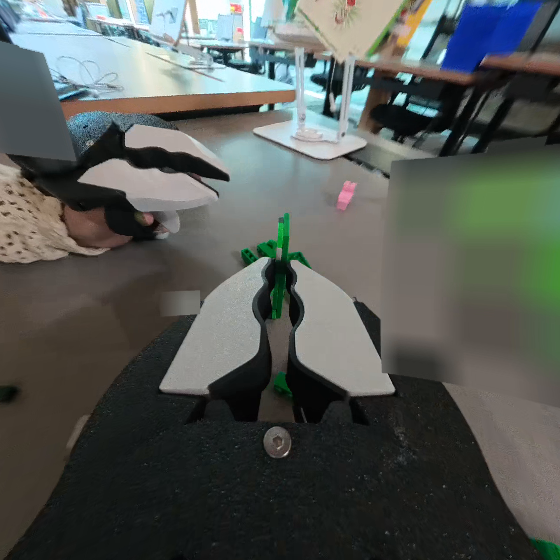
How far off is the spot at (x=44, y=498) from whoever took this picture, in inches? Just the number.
4.8

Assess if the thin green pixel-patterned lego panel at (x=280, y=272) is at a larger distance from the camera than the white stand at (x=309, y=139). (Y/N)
N

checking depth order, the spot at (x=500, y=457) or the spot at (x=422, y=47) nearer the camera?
spot at (x=500, y=457)

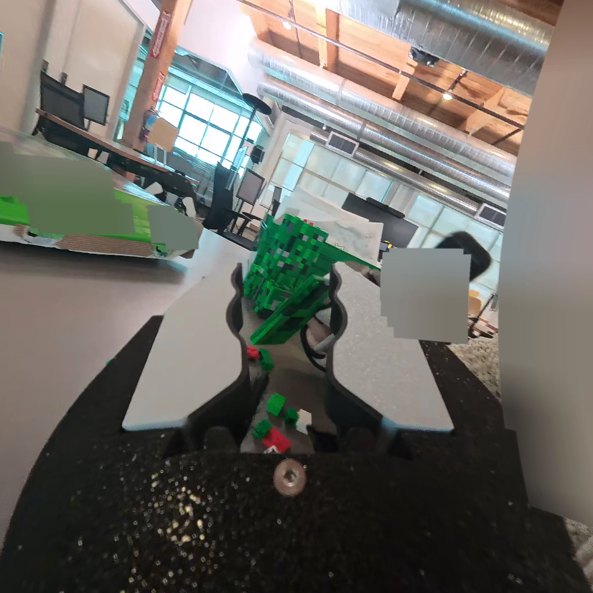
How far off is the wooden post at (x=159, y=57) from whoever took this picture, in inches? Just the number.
110.2

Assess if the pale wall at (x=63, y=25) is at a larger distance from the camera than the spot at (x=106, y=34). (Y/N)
N

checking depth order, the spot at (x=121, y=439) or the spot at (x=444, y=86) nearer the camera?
spot at (x=121, y=439)

